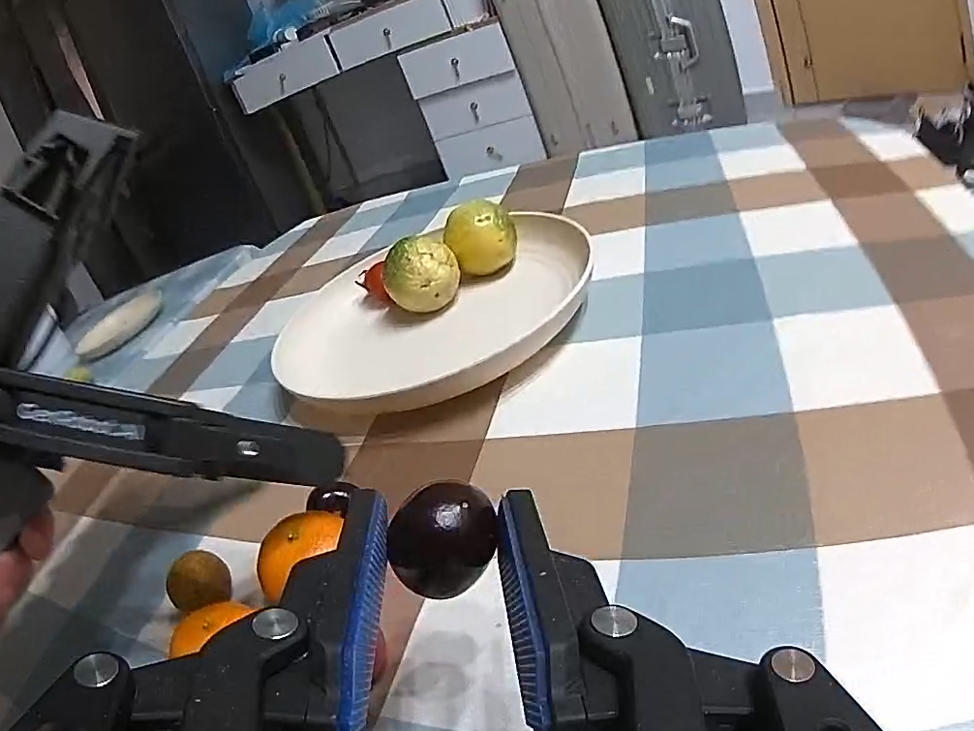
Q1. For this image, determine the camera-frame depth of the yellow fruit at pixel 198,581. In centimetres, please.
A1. 21.2 cm.

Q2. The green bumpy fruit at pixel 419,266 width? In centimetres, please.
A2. About 4.5 cm.

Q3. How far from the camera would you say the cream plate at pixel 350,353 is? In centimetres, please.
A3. The camera is 36.2 cm from the cream plate at pixel 350,353.

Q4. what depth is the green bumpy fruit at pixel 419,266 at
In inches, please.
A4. Close to 13.4 in.

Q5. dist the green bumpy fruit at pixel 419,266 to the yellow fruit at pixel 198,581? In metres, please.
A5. I get 0.210 m.

